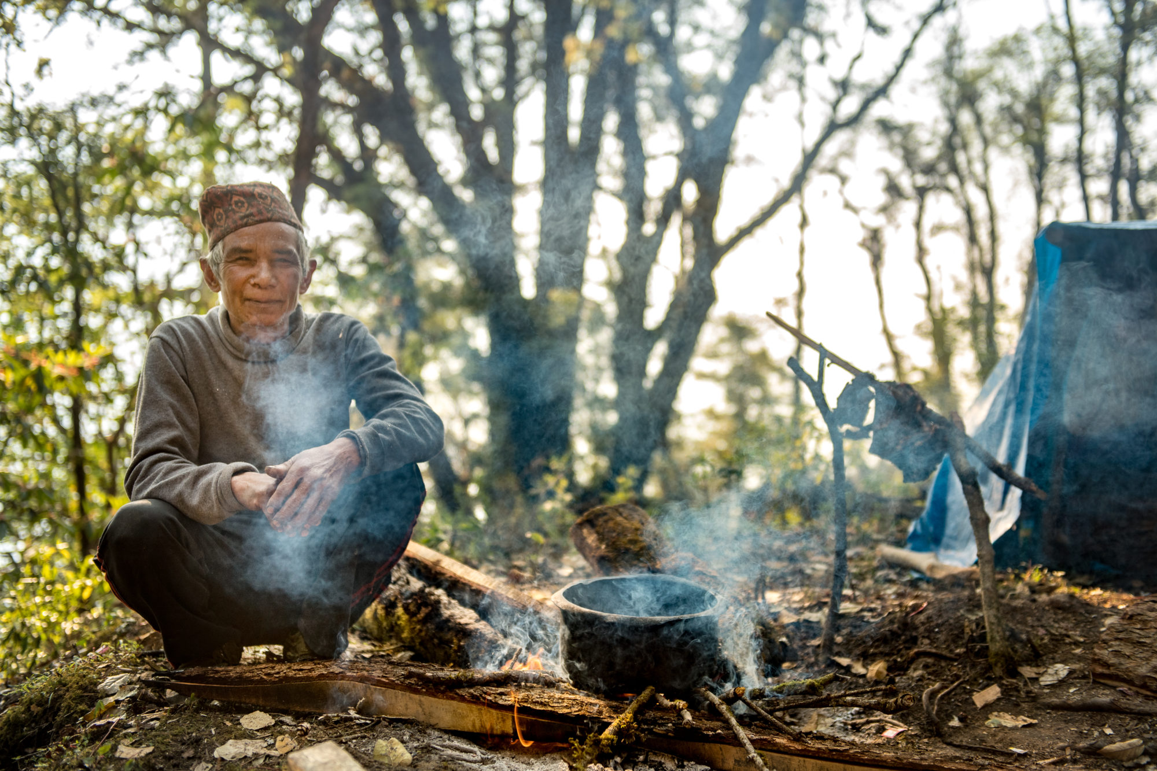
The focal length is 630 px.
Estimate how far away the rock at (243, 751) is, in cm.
198.1
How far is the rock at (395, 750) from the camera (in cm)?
195.4
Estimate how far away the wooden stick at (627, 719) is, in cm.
202.1
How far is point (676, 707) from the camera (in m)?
2.143
